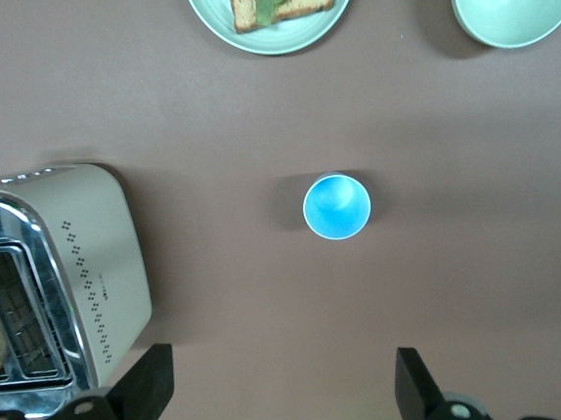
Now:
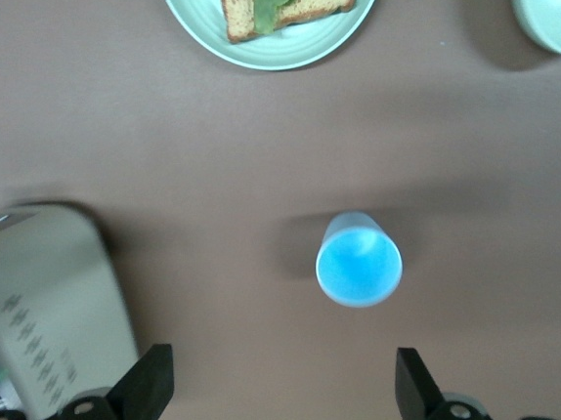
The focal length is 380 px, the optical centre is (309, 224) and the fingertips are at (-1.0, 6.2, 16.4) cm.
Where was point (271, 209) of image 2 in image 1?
[266, 169]
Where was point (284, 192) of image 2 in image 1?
[277, 155]
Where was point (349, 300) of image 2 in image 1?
[330, 236]
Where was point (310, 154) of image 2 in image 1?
[298, 124]
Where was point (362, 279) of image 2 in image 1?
[340, 222]
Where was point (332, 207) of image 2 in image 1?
[316, 168]
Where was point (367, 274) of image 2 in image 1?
[345, 219]
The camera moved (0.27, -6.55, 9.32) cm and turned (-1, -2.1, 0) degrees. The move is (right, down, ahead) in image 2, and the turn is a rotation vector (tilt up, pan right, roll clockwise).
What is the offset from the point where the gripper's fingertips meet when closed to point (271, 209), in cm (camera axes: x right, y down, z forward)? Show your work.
Same point in image 1: (266, 169)
Lens distortion: small
With the camera's turn undone = (266, 169) rotated by (1, 2.1, 0) degrees = (280, 162)
Parallax in y = 162 − 209 = -47 px
Pixels from centre = 162 − 224 = -62 px
Depth = (focal length × move down − pixels from centre × move ahead) / parallax = (380 × (-6.55) − (-62) × 9.32) / (-47) = (-2489 − (-577.84)) / (-47) = -1911.16 / (-47) = 40.7 cm
Right of the camera = (x − centre x) × depth / focal length = (271 − 309) × 40.7 / 380 = -4.1 cm
Down from the camera = (y − centre y) × depth / focal length = (209 − 224) × 40.7 / 380 = -1.6 cm
Offset = (right, down, depth) − fingertips = (-4.1, -1.6, 40.7) − (-1.0, 6.2, 16.4) = (-3.1, -7.8, 24.3) cm
Is that point where the fingertips would close? no
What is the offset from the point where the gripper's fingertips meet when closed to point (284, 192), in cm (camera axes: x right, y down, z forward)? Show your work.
Same point in image 1: (277, 155)
Lens distortion: small
With the camera's turn undone = (277, 155) rotated by (1, 2.1, 0) degrees = (291, 148)
Parallax in y = 148 − 192 = -44 px
Pixels from centre = 148 − 224 = -76 px
Depth = (focal length × move down − pixels from centre × move ahead) / parallax = (380 × (-6.55) − (-76) × 9.32) / (-44) = (-2489 − (-708.32)) / (-44) = -1780.68 / (-44) = 40.5 cm
Right of the camera = (x − centre x) × depth / focal length = (284 − 309) × 40.5 / 380 = -2.7 cm
Down from the camera = (y − centre y) × depth / focal length = (192 − 224) × 40.5 / 380 = -3.4 cm
Offset = (right, down, depth) − fingertips = (-2.7, -3.4, 40.5) − (-1.0, 6.2, 16.4) = (-1.7, -9.6, 24.1) cm
Is that point where the fingertips would close? no
